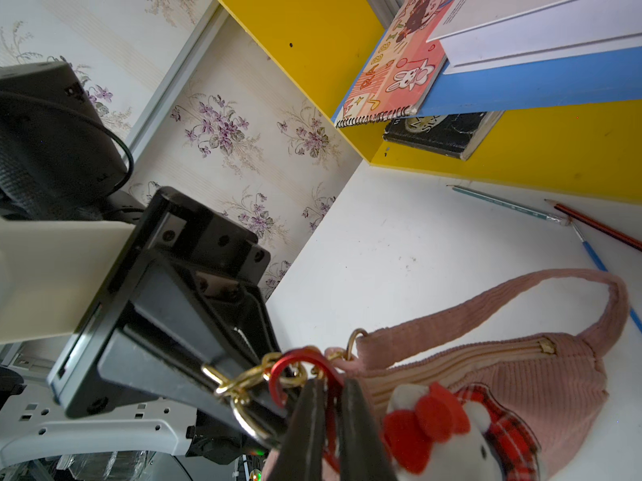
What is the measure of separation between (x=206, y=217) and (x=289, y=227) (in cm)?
56.1

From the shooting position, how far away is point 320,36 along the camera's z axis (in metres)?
0.477

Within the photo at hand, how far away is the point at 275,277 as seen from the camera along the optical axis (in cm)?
73.6

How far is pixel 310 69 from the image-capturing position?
48.6 cm

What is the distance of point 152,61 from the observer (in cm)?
47.8

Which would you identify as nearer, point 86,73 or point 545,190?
point 545,190

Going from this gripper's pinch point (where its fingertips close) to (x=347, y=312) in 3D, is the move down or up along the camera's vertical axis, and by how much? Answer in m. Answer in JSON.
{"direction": "down", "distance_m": 0.067}

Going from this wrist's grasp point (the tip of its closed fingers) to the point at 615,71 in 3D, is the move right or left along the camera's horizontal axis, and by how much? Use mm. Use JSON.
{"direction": "right", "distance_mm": 212}

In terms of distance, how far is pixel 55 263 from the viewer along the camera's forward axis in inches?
4.02

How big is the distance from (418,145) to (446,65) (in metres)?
0.162

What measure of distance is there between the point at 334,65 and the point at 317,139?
0.565 ft

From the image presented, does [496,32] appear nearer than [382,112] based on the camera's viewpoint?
Yes

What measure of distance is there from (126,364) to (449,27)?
383mm

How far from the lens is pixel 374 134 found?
0.590m

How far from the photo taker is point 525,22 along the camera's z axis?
0.743ft

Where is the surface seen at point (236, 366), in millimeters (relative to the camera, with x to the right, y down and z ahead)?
(-32, 44, 103)

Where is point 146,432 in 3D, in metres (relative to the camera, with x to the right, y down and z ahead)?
(-0.212, 0.217, 0.333)

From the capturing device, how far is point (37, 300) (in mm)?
103

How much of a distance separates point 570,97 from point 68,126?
0.342 m

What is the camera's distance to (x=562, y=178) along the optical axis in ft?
1.005

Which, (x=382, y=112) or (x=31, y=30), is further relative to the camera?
(x=31, y=30)

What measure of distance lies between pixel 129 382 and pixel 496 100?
34.2cm

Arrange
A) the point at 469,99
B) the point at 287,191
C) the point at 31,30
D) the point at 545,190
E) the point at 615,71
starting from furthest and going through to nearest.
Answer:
the point at 287,191, the point at 31,30, the point at 545,190, the point at 469,99, the point at 615,71

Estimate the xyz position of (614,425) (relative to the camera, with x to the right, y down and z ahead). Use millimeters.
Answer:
(233, 137, 210)

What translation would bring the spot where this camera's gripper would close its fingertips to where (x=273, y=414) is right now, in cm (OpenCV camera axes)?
(-2.0, 1.0, 0.6)

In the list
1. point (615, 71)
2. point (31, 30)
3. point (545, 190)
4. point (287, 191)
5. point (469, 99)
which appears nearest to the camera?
point (615, 71)

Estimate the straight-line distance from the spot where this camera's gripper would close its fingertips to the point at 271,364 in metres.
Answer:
0.024
